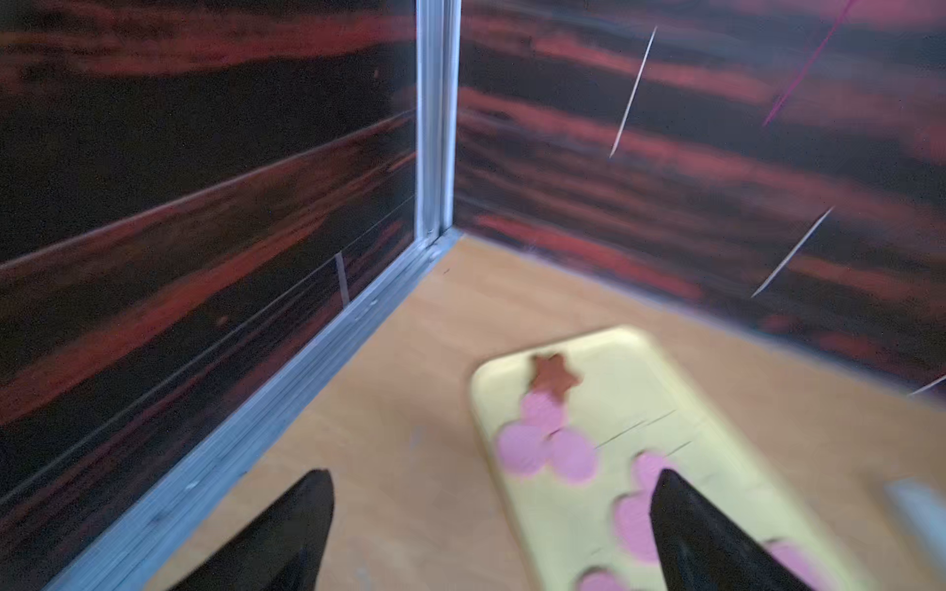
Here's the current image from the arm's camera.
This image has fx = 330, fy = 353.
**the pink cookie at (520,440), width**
4.4 cm

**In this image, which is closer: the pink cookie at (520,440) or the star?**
The pink cookie

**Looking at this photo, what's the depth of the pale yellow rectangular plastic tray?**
34.5 cm

